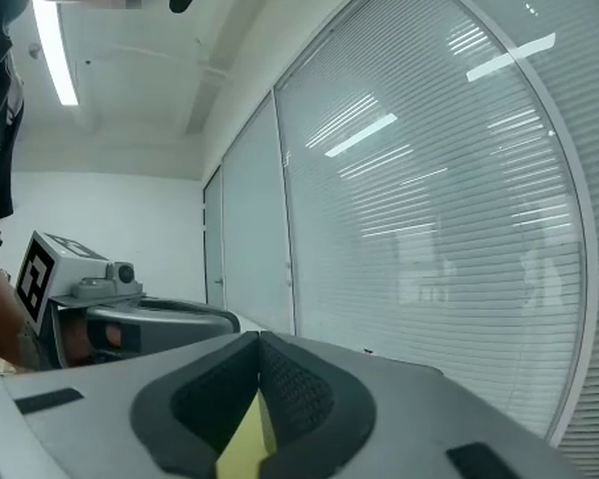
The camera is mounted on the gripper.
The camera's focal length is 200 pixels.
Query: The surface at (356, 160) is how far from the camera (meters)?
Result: It's about 0.77m away.
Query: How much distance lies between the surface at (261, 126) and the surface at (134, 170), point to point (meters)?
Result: Roughly 2.17m in a straight line.
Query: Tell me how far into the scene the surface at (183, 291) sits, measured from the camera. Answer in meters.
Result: Close to 2.39m.
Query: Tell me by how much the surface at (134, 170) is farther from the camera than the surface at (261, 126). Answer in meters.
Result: 0.78m behind.
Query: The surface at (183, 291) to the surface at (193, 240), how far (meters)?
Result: It comes to 0.74m.
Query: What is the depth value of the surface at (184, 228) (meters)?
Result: Roughly 2.51m.
